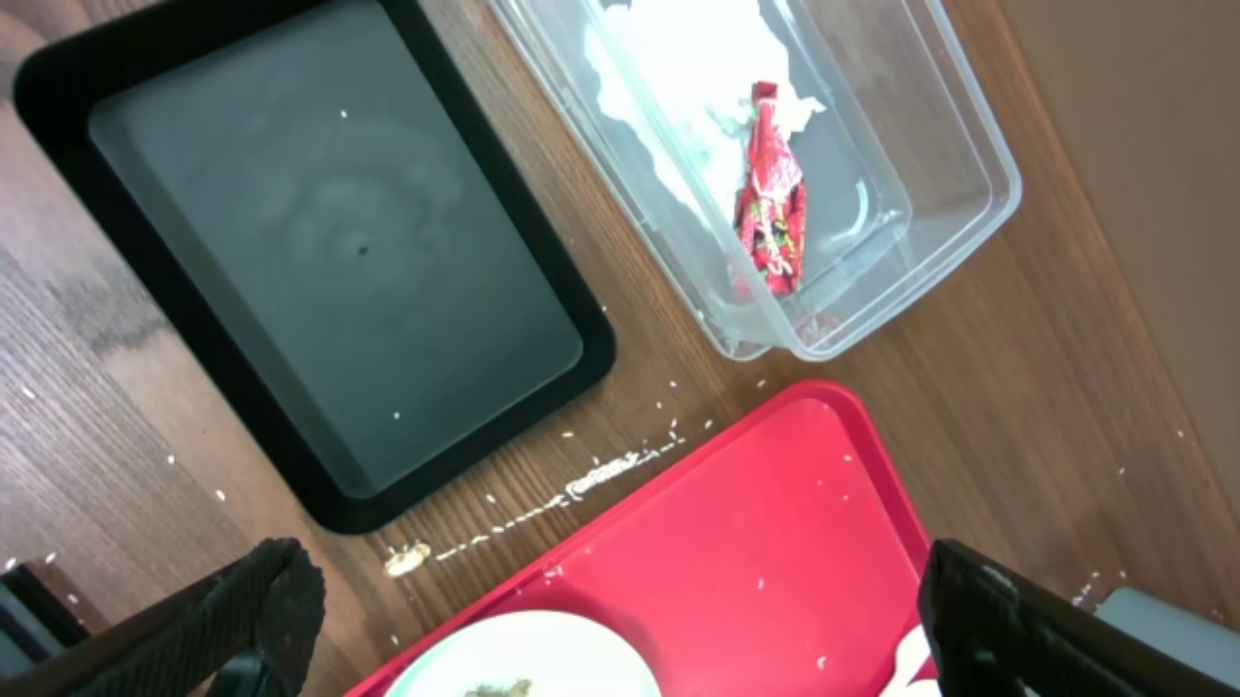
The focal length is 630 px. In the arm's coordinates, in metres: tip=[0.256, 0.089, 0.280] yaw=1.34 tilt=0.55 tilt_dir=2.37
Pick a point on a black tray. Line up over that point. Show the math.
Black tray: at (264, 134)
Spot straight below the gripper: (470, 407)
Error right in the image ≈ -0.113 m
Error up in the image ≈ 0.152 m
Image right, in the arm's axes = (cos(yaw), sin(yaw)) = (cos(1.34), sin(1.34)) = (0.229, 0.973)
Image up, in the arm's axes = (-sin(yaw), cos(yaw)) = (-0.973, 0.229)
Move = error right · image right + error up · image up = -0.113 · (0.229, 0.973) + 0.152 · (-0.973, 0.229) = (-0.174, -0.075) m
Goal = tip + move = (0.256, 0.089) + (-0.174, -0.075) = (0.082, 0.014) m
Distance to move = √((-0.174)² + (-0.075)²) = 0.189 m
Lined up before the move (within 0.02 m)? 0.189 ≥ 0.02, so no
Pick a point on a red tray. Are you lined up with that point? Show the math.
Red tray: at (746, 568)
Spot straight below the gripper: (470, 407)
Error right in the image ≈ 0.186 m
Error up in the image ≈ -0.113 m
Image right, in the arm's axes = (cos(yaw), sin(yaw)) = (cos(1.34), sin(1.34)) = (0.229, 0.973)
Image up, in the arm's axes = (-sin(yaw), cos(yaw)) = (-0.973, 0.229)
Move = error right · image right + error up · image up = 0.186 · (0.229, 0.973) + (-0.113) · (-0.973, 0.229) = (0.153, 0.155) m
Goal = tip + move = (0.256, 0.089) + (0.153, 0.155) = (0.409, 0.244) m
Distance to move = √(0.153² + 0.155²) = 0.218 m
Lined up (within 0.02 m)? 0.218 ≥ 0.02, so no
